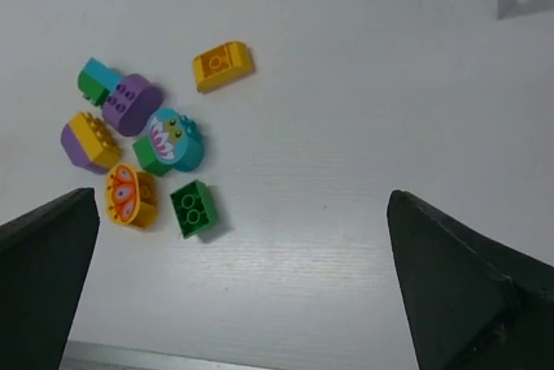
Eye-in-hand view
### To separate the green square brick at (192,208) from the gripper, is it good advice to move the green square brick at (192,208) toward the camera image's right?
no

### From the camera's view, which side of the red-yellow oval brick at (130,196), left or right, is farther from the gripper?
left

